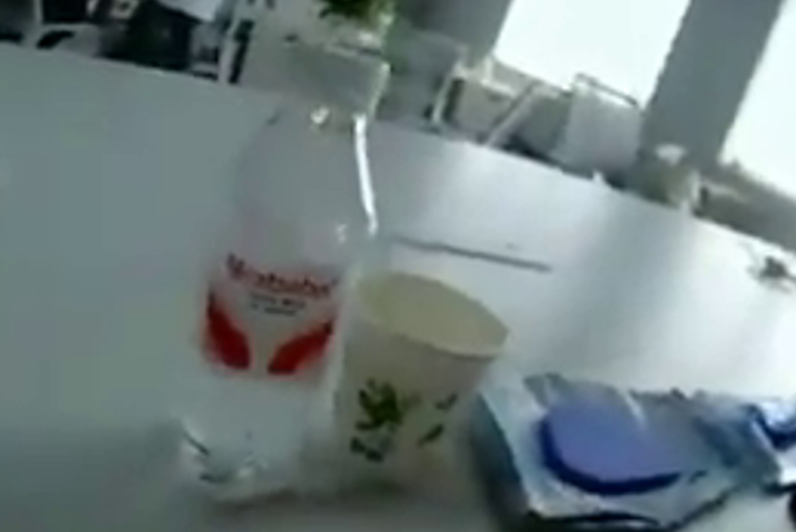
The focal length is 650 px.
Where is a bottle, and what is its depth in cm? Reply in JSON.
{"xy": [293, 247], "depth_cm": 20.7}
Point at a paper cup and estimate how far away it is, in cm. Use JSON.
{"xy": [422, 345], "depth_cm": 25.3}
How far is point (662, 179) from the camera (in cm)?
228.6
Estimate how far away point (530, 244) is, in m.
0.753
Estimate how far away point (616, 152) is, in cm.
252.6
